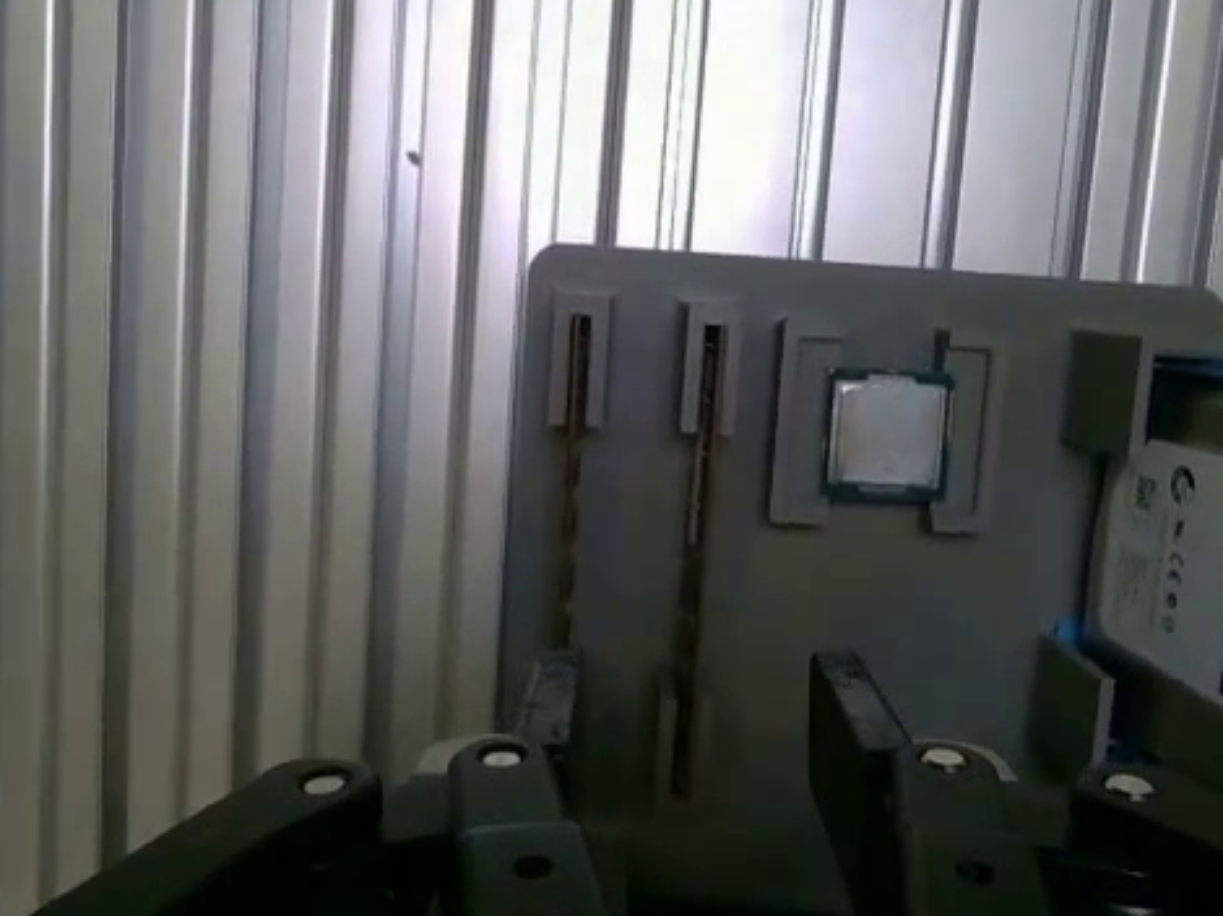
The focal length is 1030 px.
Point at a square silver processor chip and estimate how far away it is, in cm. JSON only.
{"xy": [886, 451], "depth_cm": 29.1}
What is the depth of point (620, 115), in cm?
29.8
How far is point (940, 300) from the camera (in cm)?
29.8
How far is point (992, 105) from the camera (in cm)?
30.0
